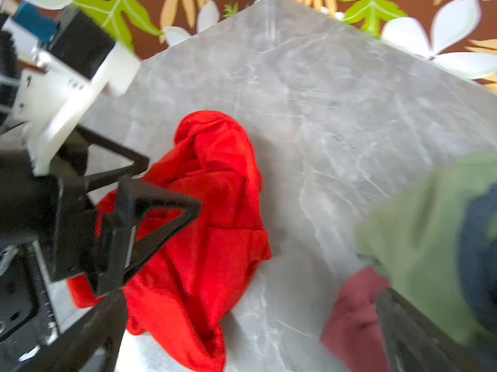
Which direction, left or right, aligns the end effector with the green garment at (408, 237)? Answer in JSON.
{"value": "right"}
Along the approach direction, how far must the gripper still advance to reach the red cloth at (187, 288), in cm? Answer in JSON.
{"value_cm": 10}
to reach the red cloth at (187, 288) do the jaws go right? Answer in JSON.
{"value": false}
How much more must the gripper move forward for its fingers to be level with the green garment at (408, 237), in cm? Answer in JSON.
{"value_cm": 7}
